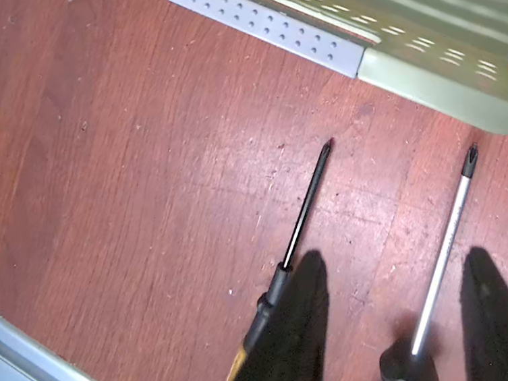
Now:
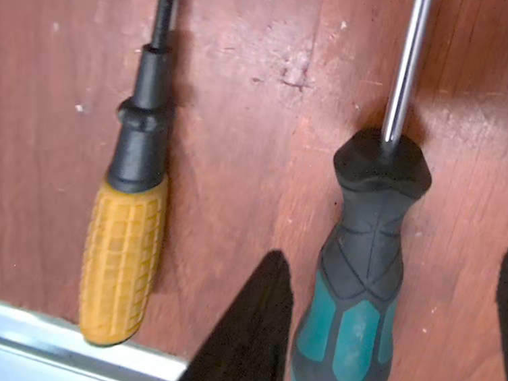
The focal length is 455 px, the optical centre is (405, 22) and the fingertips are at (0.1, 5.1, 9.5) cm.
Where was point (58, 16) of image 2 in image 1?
[231, 234]
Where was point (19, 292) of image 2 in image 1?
out of view
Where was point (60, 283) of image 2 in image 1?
out of view
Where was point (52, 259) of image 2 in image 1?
out of view
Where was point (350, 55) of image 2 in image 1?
[395, 288]
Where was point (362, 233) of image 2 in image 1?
out of view
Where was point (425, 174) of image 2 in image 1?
out of view
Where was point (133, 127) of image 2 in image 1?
[263, 314]
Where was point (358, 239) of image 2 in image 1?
out of view
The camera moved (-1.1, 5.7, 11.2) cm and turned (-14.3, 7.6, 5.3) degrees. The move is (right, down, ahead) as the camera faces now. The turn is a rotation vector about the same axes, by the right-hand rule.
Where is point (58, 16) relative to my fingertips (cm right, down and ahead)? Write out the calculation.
Match in image 1: (231, 234)
Lens distortion: small
With the camera's turn undone = (231, 234) rotated by (14.3, -7.6, -5.3) degrees = (191, 133)
Disparity in x = 191 - 58 = 133 px
Pixels from centre = 191 - 405 = -214 px
Depth = (focal length * move right - pixels from centre * move ahead) / disparity = (455 * (-1.1) - (-214) * 11.2) / 133 = (-500.5 - (-2396.8)) / 133 = 1896.3 / 133 = 14.3 cm
Right of the camera = (x - centre x) * depth / focal length = (58 - 405) * 14.3 / 455 = -10.9 cm
Down from the camera = (y - centre y) * depth / focal length = (16 - 22) * 14.3 / 455 = -0.2 cm
From the fingertips = (right, down, depth) - fingertips = (-10.9, -0.2, 14.3) - (0.1, 5.1, 9.5) = (-11.0, -5.3, 4.8) cm
Between the fingers? no
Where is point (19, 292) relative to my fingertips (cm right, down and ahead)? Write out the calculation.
Match in image 1: out of view, so can't triangulate
Estimated depth ≈ 17.0 cm
Right of the camera ≈ -14.4 cm
Down from the camera ≈ 9.4 cm
From the fingertips = (right, down, depth) - fingertips = (-14.4, 9.4, 17.0) - (0.1, 5.1, 9.5) = (-14.5, 4.3, 7.5) cm
Between the fingers? no
